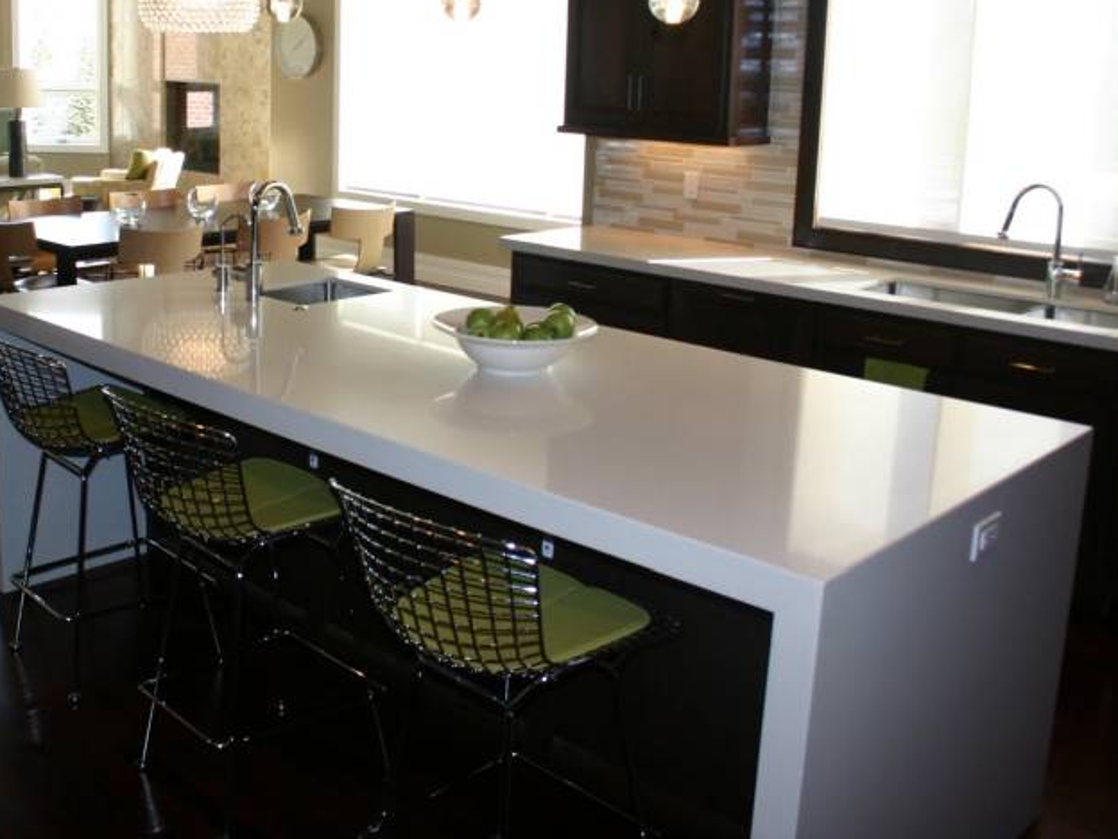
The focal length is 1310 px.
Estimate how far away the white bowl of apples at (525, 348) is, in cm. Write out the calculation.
Opposite edges: (433, 324), (598, 326)
Real span: about 39.9 cm
Span in the image = sqrt((598 - 433)^2 + (326 - 324)^2) = 165 px
Depth = focal length * real span / span in the image = 1310 * 39.9 / 165 = 316.8 cm
